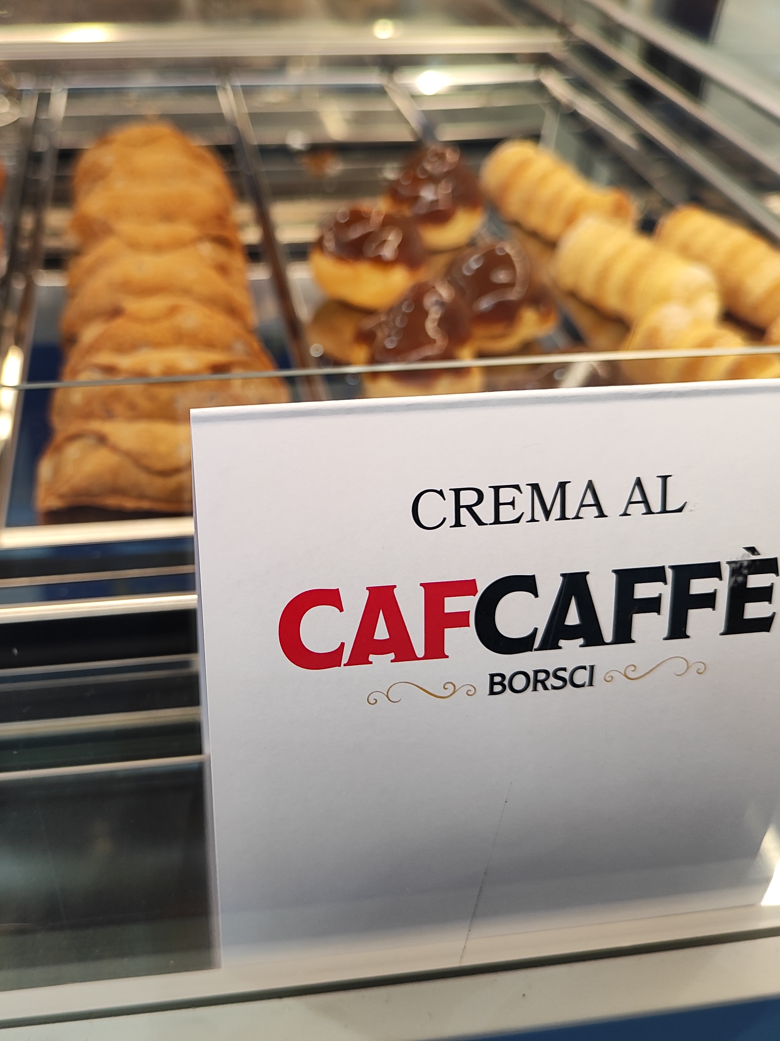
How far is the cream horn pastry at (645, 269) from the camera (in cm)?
40.1
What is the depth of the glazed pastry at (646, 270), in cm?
40.1
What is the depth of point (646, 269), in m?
0.387
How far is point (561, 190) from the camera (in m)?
0.451
